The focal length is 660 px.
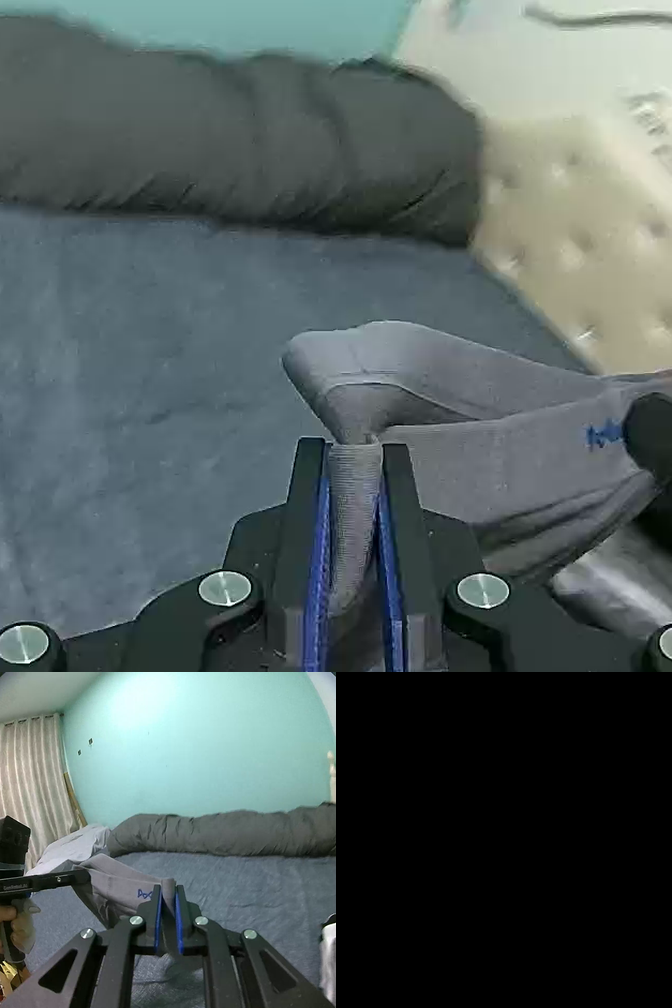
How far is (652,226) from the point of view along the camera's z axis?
0.908 m

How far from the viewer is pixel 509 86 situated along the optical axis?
111.7cm

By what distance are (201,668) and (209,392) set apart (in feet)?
2.087

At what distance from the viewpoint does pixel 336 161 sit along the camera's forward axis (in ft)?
3.200

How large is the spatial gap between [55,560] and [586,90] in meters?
1.006

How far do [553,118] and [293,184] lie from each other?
460 mm

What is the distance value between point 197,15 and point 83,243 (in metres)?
0.545

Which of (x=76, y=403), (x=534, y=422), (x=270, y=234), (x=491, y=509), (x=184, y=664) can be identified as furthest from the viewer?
(x=270, y=234)

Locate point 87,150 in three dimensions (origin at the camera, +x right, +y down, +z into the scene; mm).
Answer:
(-328, -238, 803)

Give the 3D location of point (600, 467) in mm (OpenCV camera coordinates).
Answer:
(78, 40, 185)

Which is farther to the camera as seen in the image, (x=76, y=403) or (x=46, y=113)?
(x=46, y=113)

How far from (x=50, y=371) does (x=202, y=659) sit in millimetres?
604

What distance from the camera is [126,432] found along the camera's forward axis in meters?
0.597

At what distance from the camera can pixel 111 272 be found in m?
0.772

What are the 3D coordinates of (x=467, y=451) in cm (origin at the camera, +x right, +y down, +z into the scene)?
(3.3, 3.0, 16.5)

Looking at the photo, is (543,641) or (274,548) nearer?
(543,641)

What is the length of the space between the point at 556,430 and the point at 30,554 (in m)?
0.426

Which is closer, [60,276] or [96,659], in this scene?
[96,659]

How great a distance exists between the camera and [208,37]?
43.90 inches

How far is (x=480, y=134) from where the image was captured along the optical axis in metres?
1.096

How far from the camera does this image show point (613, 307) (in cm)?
97.1

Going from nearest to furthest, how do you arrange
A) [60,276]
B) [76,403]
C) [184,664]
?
1. [184,664]
2. [76,403]
3. [60,276]

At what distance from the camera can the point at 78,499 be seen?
0.516 metres
